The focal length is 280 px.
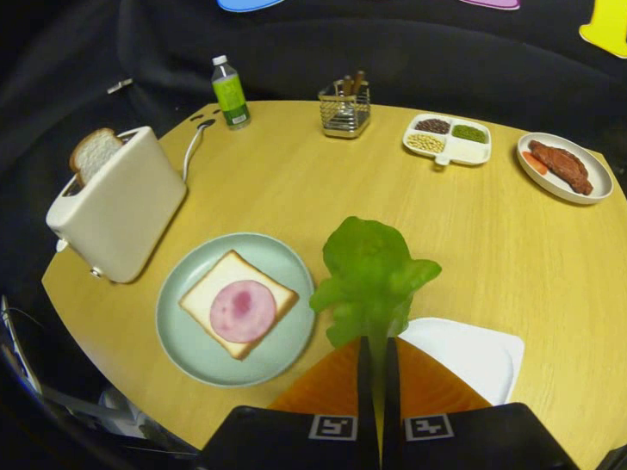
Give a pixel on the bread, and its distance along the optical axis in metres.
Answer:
[203, 296], 0.293 metres

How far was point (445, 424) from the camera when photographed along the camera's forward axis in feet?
0.188

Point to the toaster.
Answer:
[121,213]

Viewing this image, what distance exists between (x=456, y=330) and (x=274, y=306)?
0.183 m

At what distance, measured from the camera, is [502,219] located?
0.326m

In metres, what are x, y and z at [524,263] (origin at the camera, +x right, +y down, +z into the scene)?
(0.252, 0.043, 0.273)

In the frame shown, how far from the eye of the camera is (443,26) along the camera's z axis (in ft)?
1.319

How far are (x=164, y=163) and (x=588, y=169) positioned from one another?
30.81 inches

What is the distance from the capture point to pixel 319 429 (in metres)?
0.064

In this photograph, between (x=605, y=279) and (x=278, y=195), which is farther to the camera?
(x=278, y=195)

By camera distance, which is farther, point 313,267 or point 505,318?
point 313,267

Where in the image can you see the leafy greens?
(370, 275)

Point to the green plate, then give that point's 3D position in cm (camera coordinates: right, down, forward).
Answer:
(185, 343), at (-15.3, 13.7, 27.5)

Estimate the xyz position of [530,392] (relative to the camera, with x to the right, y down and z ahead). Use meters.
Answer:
(0.197, 0.185, 0.173)

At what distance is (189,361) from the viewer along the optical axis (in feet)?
0.831

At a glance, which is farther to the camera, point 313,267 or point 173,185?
point 173,185

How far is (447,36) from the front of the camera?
42.1 centimetres

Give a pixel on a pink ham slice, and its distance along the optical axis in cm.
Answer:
(242,310), 27.6 cm

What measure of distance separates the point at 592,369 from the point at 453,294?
210 millimetres

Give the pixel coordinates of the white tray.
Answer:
(477, 353)

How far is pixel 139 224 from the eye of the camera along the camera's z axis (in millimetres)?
378

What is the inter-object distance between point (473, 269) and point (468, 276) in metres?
0.013

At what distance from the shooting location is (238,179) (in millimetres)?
493
